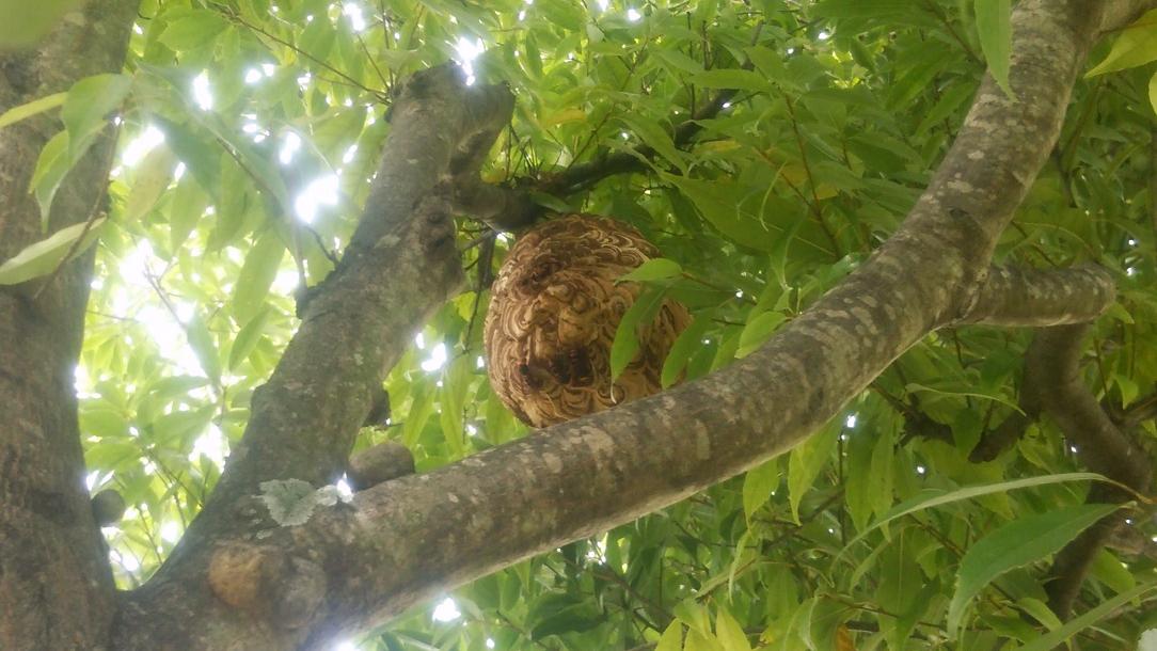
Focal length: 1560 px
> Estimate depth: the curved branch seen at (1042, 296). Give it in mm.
1493 millimetres or so.
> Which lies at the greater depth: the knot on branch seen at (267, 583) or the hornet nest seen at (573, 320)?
Looks like the hornet nest.
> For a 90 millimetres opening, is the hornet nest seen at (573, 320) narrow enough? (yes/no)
no
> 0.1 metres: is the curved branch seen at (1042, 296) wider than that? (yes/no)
no
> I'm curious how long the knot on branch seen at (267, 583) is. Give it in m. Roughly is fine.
Roughly 0.08 metres.
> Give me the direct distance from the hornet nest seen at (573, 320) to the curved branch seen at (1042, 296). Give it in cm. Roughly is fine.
Best guess: 56 centimetres.
